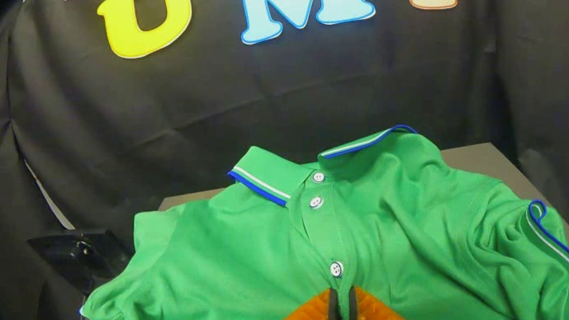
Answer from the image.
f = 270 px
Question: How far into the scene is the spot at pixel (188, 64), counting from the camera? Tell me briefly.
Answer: About 69.3 cm.

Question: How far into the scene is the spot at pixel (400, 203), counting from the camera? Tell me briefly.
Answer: About 17.6 cm.

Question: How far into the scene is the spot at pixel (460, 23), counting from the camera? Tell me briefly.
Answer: About 58.4 cm.

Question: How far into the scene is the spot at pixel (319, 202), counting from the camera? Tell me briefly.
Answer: About 20.6 cm.

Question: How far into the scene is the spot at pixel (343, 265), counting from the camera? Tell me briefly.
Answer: About 15.2 cm.

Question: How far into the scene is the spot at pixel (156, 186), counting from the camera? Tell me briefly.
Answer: About 82.7 cm.

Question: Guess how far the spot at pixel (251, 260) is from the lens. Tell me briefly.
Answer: Around 18.7 cm.

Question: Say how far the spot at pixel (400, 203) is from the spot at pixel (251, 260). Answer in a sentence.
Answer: That's roughly 11.9 cm.

